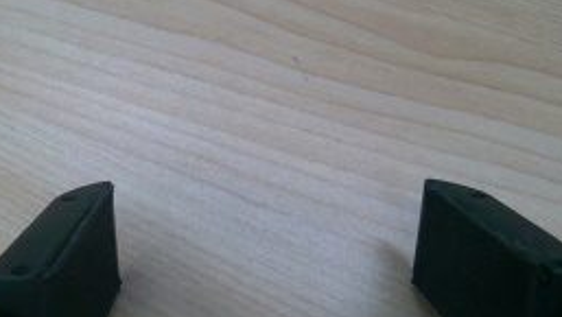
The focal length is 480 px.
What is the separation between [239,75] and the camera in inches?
6.62

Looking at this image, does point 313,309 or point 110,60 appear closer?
point 313,309

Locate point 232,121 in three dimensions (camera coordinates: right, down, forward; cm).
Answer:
(-1.6, -1.2, 15.9)

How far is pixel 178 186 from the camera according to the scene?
146 mm

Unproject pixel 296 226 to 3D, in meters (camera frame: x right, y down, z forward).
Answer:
(0.004, 0.020, 0.142)

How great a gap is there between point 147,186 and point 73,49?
2.57 inches

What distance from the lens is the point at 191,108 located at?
0.16 m

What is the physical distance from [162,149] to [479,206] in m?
0.10

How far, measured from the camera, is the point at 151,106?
0.16m

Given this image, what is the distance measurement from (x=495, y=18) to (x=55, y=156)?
16.6cm

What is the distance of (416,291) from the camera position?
0.445 ft

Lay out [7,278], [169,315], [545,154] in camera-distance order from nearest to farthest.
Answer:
[7,278]
[169,315]
[545,154]

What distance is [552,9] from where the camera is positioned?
193 millimetres

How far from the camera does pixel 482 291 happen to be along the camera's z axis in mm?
84

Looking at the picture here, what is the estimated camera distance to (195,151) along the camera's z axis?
0.15m

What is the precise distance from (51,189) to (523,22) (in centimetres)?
17.8

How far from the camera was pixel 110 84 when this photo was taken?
0.16 metres

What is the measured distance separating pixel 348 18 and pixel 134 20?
0.08 metres

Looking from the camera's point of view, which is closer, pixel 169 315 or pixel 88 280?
pixel 88 280

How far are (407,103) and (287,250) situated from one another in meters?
0.07

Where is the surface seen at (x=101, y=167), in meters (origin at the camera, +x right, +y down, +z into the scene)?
(-0.058, 0.003, 0.147)

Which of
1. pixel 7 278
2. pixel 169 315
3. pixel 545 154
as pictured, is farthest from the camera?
pixel 545 154
